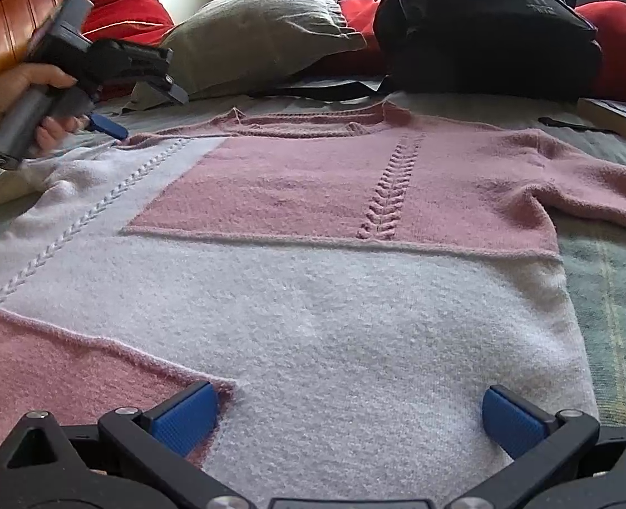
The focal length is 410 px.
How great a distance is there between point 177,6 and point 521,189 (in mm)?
2481

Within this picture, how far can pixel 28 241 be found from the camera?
286 millimetres

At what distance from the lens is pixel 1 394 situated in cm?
15.7

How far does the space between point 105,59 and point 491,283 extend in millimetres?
352

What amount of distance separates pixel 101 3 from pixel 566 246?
1402 mm

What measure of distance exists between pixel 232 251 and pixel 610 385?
0.680 ft

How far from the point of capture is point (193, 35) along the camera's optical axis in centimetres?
69.6

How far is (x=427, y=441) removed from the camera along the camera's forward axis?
128 millimetres

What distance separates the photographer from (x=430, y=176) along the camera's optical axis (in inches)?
11.45

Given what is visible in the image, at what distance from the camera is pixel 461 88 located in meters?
0.566

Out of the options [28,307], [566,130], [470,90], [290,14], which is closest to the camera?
[28,307]

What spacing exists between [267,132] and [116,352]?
0.300m

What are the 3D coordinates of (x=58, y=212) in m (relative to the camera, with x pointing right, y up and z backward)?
(-0.231, 0.042, -0.323)

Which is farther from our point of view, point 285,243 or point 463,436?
point 285,243

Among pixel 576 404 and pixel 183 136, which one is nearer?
pixel 576 404

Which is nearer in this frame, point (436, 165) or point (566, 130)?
point (436, 165)

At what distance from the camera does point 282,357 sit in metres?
0.166

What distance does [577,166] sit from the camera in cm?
29.4

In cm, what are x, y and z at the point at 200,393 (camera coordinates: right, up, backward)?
(-3.5, -4.1, -11.8)

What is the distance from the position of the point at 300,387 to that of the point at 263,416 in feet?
0.061

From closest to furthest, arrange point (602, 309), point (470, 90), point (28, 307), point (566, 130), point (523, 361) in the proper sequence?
1. point (523, 361)
2. point (602, 309)
3. point (28, 307)
4. point (566, 130)
5. point (470, 90)

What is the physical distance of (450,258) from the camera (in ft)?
0.674

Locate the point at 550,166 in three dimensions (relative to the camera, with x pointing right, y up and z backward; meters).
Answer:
(0.194, 0.077, -0.299)
